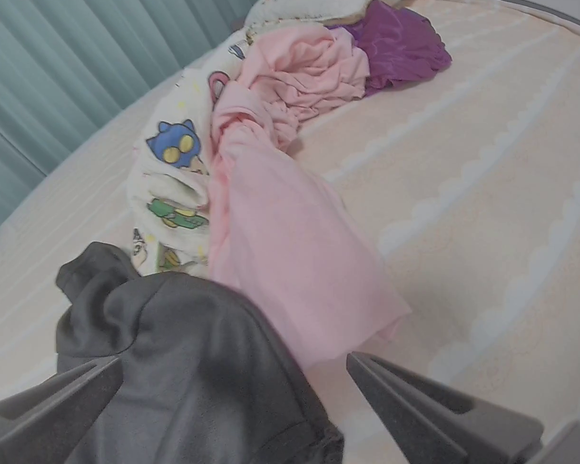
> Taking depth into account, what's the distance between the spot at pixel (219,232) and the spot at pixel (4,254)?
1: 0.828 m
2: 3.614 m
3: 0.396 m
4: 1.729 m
1
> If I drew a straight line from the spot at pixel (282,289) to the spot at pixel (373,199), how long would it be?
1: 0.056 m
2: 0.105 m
2
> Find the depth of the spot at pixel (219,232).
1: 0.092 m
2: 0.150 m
2
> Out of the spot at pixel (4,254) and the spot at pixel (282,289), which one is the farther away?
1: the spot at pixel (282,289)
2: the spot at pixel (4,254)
2
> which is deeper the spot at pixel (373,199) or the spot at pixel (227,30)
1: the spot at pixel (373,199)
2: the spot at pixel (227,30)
2
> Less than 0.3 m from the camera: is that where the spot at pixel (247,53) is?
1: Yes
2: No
1
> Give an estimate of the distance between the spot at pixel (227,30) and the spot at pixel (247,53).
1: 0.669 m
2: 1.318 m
2
